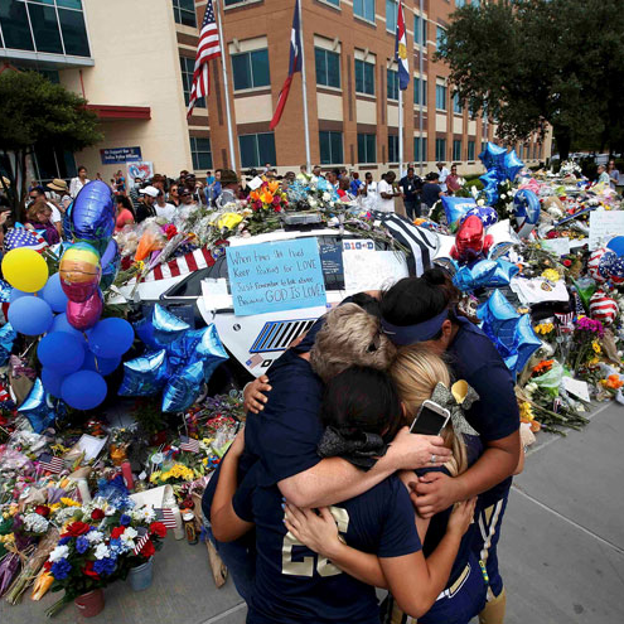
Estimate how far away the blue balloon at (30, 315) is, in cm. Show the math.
Endpoints: (7, 315), (54, 315)
Actual span ≈ 28.4 cm
Span in the image = 54 - 7 = 47 px
Focal length ≈ 480 px
Distance from the camera = focal length · actual span / span in the image = 480 · 28.4 / 47 = 290.0 cm
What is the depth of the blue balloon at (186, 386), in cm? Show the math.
Endpoints: (204, 368), (161, 410)
Actual span ≈ 39.9 cm
Span in the image = √((204 - 161)² + (410 - 368)²) = 60 px
Distance from the camera = focal length · actual span / span in the image = 480 · 39.9 / 60 = 319.2 cm
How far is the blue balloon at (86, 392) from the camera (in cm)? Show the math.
Endpoints: (60, 390), (107, 390)
Actual span ≈ 29.6 cm
Span in the image = 107 - 60 = 47 px
Distance from the camera = focal length · actual span / span in the image = 480 · 29.6 / 47 = 302.3 cm
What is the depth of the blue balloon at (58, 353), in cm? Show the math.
Endpoints: (37, 353), (85, 353)
Actual span ≈ 29.2 cm
Span in the image = 85 - 37 = 48 px
Distance from the camera = focal length · actual span / span in the image = 480 · 29.2 / 48 = 292.0 cm
